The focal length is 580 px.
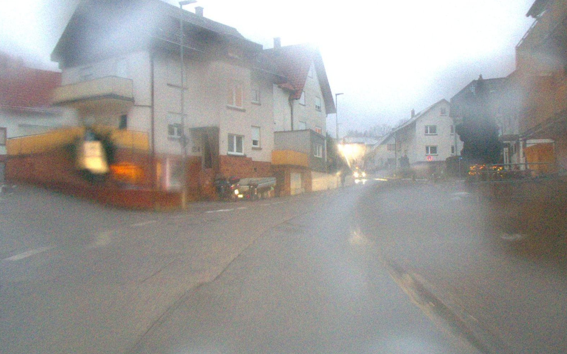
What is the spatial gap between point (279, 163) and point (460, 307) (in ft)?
122

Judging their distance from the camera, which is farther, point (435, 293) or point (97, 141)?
point (97, 141)

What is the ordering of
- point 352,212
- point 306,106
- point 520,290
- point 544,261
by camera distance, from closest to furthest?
point 520,290 < point 544,261 < point 352,212 < point 306,106

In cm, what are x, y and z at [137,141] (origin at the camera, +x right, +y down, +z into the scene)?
(-751, -172, 2981)

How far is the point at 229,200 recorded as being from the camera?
29675mm

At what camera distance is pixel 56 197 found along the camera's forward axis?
2514cm

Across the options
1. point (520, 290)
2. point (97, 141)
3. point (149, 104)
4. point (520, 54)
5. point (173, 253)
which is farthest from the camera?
point (149, 104)

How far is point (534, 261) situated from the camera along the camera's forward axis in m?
8.66

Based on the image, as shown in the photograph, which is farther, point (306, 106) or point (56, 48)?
point (306, 106)

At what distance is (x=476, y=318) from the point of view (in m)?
5.80

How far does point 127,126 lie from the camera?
3137 centimetres

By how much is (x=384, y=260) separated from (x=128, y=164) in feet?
70.7

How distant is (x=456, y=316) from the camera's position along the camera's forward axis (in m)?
6.26

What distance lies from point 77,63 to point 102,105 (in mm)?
3806

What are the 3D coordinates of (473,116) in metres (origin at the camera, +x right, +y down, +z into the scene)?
(14.22, -4.32, 42.91)

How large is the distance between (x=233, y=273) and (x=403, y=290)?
2.59 meters

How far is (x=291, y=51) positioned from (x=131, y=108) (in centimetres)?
2624

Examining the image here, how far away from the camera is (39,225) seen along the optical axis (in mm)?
15034

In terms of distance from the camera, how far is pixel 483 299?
21.7 ft

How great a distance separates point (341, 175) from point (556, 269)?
39.8 m

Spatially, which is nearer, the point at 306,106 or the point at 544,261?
the point at 544,261

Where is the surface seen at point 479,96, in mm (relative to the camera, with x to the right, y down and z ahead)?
(14667, -5739, 43028)

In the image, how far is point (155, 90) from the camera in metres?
31.0
